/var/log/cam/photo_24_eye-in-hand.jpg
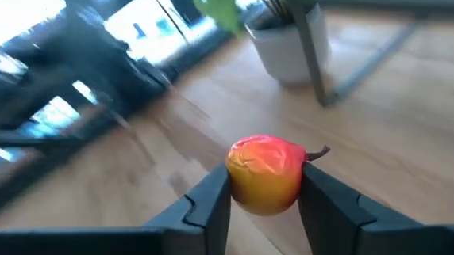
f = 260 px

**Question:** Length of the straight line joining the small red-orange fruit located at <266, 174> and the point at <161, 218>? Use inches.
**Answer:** approximately 1.5 in

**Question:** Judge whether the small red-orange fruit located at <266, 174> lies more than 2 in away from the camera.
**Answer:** yes

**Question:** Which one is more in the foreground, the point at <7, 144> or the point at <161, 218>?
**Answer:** the point at <161, 218>

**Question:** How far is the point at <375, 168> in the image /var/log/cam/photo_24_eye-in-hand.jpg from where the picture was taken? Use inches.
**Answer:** approximately 8.5 in

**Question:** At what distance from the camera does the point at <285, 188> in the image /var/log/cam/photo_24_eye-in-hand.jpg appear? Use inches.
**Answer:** approximately 3.4 in

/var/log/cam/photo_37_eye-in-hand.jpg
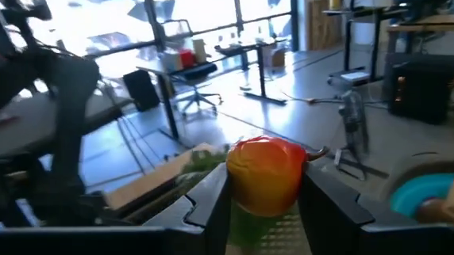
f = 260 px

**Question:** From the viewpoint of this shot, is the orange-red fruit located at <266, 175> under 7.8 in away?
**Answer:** yes

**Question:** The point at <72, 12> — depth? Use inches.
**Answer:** approximately 119.3 in

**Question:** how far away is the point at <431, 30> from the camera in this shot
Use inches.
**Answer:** approximately 87.9 in

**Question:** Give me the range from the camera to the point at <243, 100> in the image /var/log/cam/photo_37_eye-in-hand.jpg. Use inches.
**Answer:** approximately 138.5 in

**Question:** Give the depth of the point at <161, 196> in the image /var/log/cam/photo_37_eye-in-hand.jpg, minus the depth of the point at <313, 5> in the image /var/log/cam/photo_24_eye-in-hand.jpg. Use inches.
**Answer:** 18.4 in

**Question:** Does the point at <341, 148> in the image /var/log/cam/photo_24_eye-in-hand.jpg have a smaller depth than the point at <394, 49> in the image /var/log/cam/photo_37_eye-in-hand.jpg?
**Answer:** yes

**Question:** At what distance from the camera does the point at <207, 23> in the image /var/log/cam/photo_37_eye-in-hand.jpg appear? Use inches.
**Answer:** approximately 156.4 in

